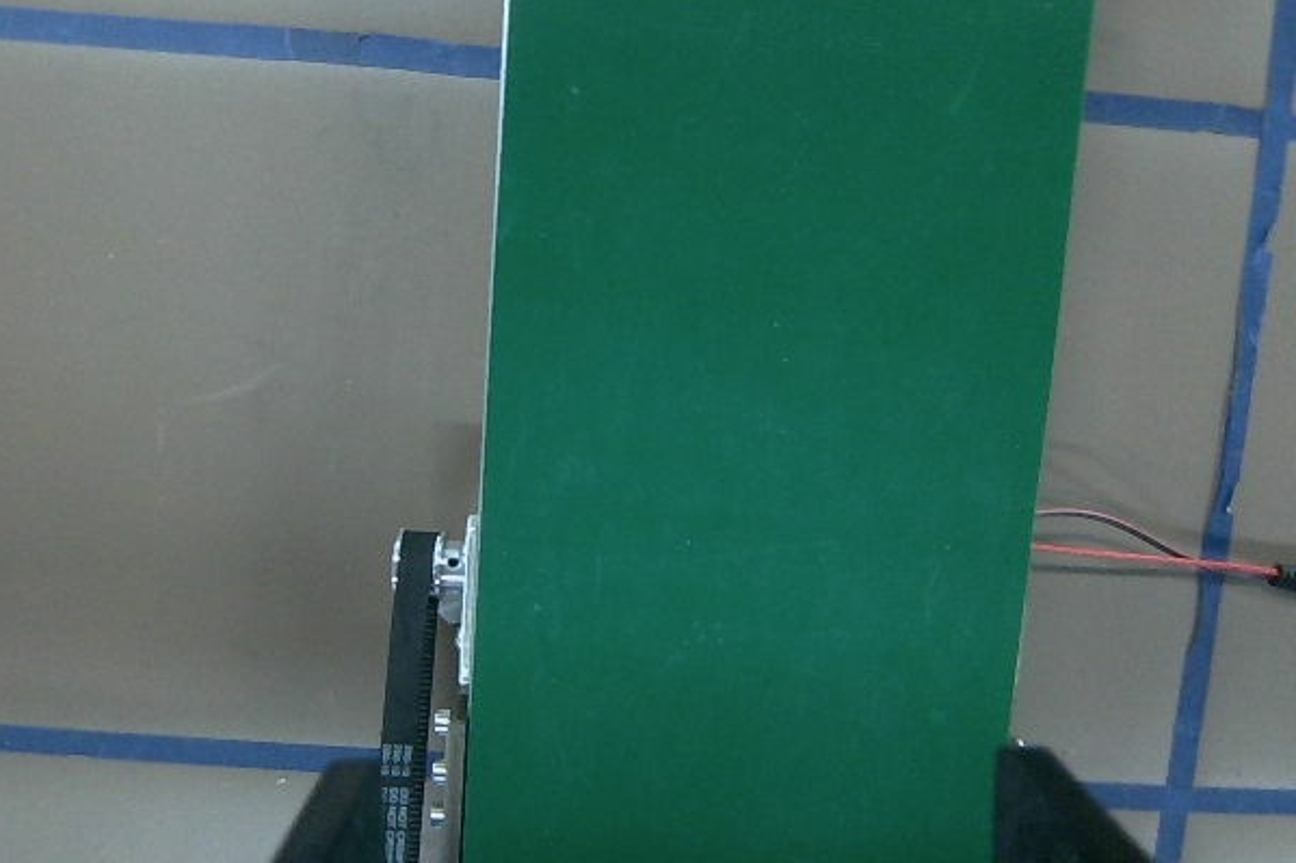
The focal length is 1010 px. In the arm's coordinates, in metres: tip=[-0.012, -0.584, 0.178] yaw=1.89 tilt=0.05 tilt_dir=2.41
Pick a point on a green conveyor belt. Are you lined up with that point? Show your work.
Green conveyor belt: pixel (792, 111)
Where the gripper would land: (636, 592)
Offset right in the image ≈ 0.042 m
Offset up in the image ≈ 0.124 m
Image right, in the arm's axes = (cos(yaw), sin(yaw)) = (cos(1.89), sin(1.89)) = (-0.314, 0.949)
Image up, in the arm's axes = (-sin(yaw), cos(yaw)) = (-0.949, -0.314)
Move = offset right × image right + offset up × image up = 0.042 × (-0.314, 0.949) + 0.124 × (-0.949, -0.314) = (-0.131, 0.001) m
Target = tip + move = (-0.012, -0.584) + (-0.131, 0.001) = (-0.143, -0.583) m
Distance to move = √((-0.131)² + 0.001²) = 0.131 m
Lined up (within 0.02 m)? 0.131 ≥ 0.02, so no
